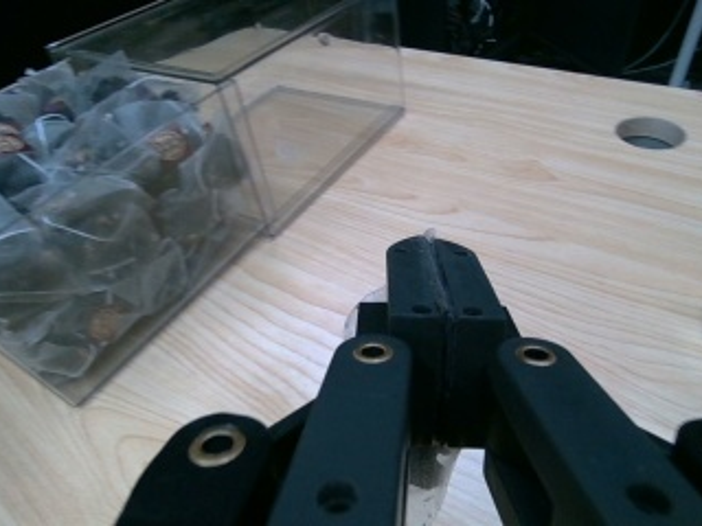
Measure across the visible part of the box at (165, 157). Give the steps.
True size ≈ 18.3 cm
Edge pixels: (64, 40), (245, 249)
Apparent size = sqrt((245 - 64)^2 + (249 - 40)^2) = 276 px
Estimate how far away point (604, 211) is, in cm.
30.7
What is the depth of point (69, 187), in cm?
22.3
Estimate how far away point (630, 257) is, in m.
0.277
